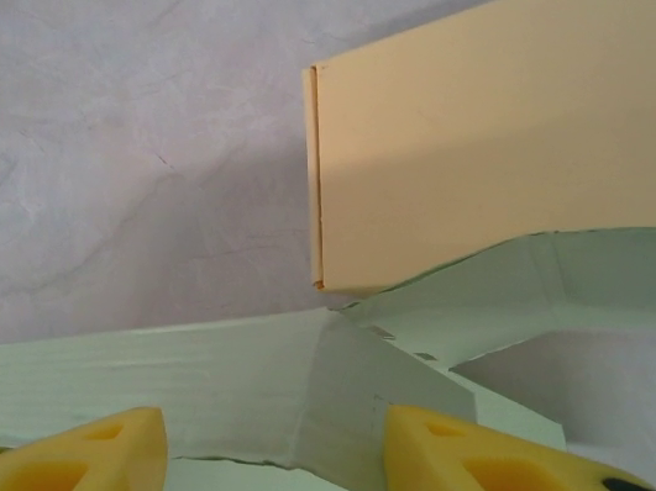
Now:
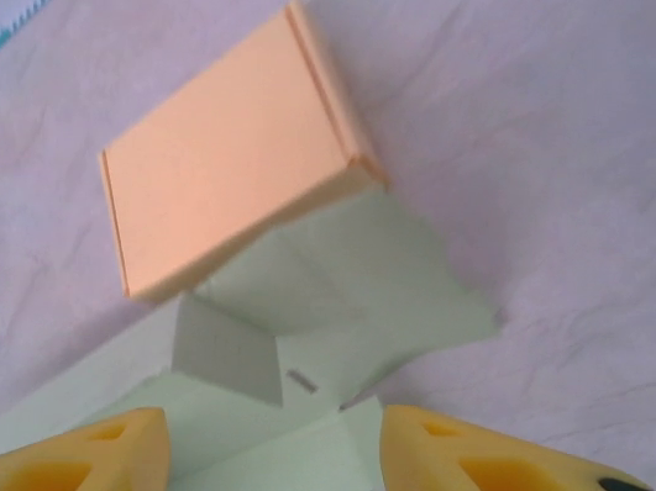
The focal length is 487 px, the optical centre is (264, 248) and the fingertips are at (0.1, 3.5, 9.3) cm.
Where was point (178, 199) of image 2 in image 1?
[429, 186]
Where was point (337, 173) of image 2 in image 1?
out of view
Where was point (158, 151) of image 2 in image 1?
[408, 100]
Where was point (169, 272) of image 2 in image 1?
[387, 284]
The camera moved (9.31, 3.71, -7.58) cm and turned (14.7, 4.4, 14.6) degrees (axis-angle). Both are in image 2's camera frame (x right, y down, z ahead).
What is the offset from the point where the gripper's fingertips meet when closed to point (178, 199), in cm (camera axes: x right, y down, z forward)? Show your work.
Same point in image 1: (429, 186)
Lens distortion: small
With the camera's turn undone = (429, 186) rotated by (-14.7, -4.4, -14.6) degrees = (383, 276)
Parallax in x = 383 − 178 = 205 px
Pixels from centre = 383 − 264 = 119 px
Depth = (focal length × move right − pixels from centre × move ahead) ÷ parallax = (487 × 9.31 − 119 × (-7.58)) ÷ 205 = (4533.97 − (-902.02)) ÷ 205 = 5435.99 ÷ 205 = 26.5 cm
Right of the camera = (x − centre x) × depth ÷ focal length = (178 − 264) × 26.5 ÷ 487 = -4.7 cm
Down from the camera = (y − centre y) × depth ÷ focal length = (199 − 248) × 26.5 ÷ 487 = -2.7 cm
From the fingertips = (right, down, depth) − fingertips = (-4.7, -2.7, 26.5) − (0.1, 3.5, 9.3) = (-4.8, -6.2, 17.2) cm
Between the fingers? no
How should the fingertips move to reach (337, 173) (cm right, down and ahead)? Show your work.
Same point in image 1: out of view, so can't triangulate
Depth by eye ≈ 21.1 cm
Right of the camera = (x − centre x) × depth ÷ focal length = (337 − 264) × 21.1 ÷ 487 = 3.2 cm
Down from the camera = (y − centre y) × depth ÷ focal length = (173 − 248) × 21.1 ÷ 487 = -3.2 cm
From the fingertips = (right, down, depth) − fingertips = (3.2, -3.2, 21.1) − (0.1, 3.5, 9.3) = (3.1, -6.7, 11.8) cm
Between the fingers? no
